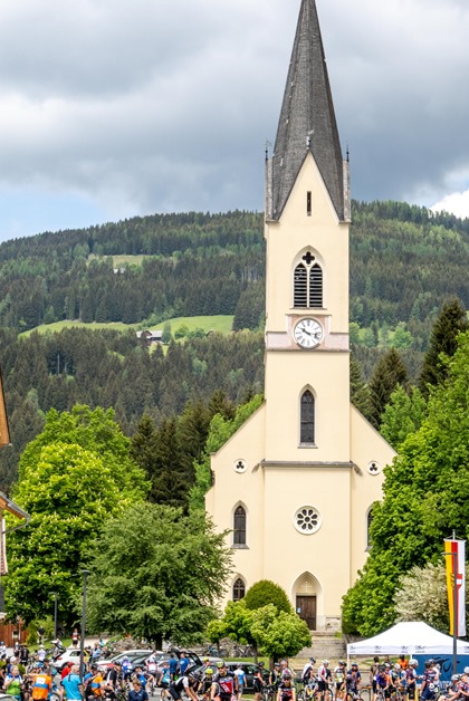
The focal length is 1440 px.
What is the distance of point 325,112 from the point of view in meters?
78.1

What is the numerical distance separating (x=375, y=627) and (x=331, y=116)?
31541 millimetres

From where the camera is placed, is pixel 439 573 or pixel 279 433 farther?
pixel 279 433

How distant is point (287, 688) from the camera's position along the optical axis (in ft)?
108

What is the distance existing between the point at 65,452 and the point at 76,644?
31.1 ft

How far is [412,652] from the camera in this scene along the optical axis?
41.8 metres

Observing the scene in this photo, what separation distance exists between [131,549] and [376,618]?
1077 cm

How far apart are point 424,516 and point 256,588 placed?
21401 mm

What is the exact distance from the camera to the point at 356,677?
148ft

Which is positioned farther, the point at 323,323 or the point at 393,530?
the point at 323,323

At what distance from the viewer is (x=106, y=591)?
194 feet

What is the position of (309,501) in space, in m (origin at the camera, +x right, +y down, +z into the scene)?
(3.93, 7.89, 74.96)

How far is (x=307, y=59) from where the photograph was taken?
78495mm

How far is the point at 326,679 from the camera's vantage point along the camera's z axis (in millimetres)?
52518

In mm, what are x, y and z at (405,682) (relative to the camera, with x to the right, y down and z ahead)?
(5436, 10534, 45510)

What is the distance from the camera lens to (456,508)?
50.0m

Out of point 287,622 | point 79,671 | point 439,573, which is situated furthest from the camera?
point 287,622

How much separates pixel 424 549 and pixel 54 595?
1848 cm

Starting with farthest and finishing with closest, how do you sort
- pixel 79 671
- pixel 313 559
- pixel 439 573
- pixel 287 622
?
pixel 313 559, pixel 287 622, pixel 439 573, pixel 79 671

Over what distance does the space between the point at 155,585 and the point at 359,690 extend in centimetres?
1662

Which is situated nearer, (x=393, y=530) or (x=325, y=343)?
(x=393, y=530)

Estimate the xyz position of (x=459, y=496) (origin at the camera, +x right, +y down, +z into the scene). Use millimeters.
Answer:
(7859, 5089, 50218)

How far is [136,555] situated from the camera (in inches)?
2397
